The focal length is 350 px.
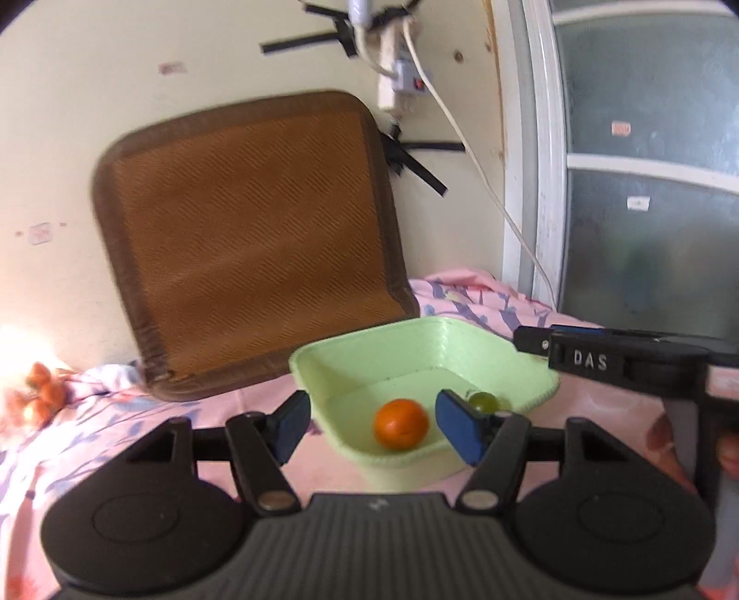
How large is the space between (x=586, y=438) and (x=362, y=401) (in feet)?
0.802

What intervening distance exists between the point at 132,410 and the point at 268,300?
219mm

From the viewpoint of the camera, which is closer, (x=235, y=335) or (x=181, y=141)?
(x=181, y=141)

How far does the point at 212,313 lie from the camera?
15.47 inches

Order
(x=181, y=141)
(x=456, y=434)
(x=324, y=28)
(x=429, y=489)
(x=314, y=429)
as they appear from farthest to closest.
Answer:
1. (x=324, y=28)
2. (x=181, y=141)
3. (x=314, y=429)
4. (x=429, y=489)
5. (x=456, y=434)

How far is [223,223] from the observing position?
37.3 centimetres

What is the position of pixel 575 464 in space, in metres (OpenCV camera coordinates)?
(0.046, 0.034, 0.066)

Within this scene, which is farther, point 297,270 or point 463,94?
point 463,94

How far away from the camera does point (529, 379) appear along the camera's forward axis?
0.253 meters

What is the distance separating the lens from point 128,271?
1.089 ft

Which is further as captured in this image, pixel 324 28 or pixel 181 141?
pixel 324 28

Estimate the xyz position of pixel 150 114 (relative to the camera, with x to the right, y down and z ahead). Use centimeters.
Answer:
(-27.3, -24.3, 29.0)

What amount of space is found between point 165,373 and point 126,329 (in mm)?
81

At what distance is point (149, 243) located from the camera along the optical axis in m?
0.336

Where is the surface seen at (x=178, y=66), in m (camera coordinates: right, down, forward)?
(-0.246, -0.310, 0.284)

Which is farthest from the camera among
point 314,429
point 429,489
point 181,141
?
point 181,141

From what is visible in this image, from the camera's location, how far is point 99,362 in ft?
1.139

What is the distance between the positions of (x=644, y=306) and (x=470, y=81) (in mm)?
484

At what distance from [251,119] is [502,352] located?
0.380 m

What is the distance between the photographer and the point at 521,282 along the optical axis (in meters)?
0.626

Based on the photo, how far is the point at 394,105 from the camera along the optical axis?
0.406 meters

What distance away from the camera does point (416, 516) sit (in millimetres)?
54

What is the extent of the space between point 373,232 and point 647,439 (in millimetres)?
409
